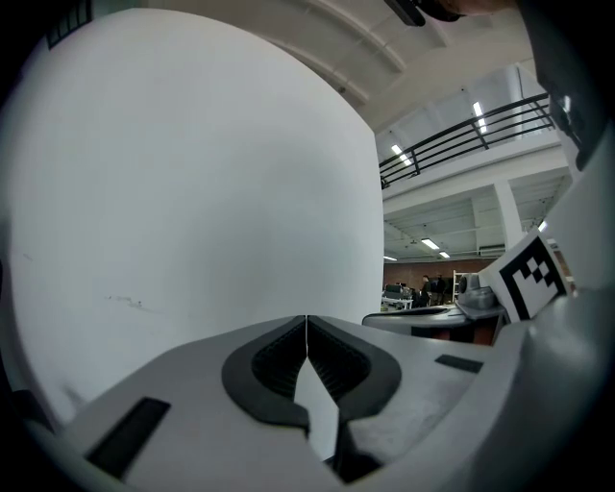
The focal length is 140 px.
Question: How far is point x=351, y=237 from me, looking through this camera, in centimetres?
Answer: Point x=351, y=237 sits 51.8 centimetres from the camera.

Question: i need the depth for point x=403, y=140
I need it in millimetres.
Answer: The depth of point x=403, y=140 is 4098 millimetres.

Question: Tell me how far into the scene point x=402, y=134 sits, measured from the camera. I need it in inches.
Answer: The distance between the lens and point x=402, y=134 is 158.6 inches.

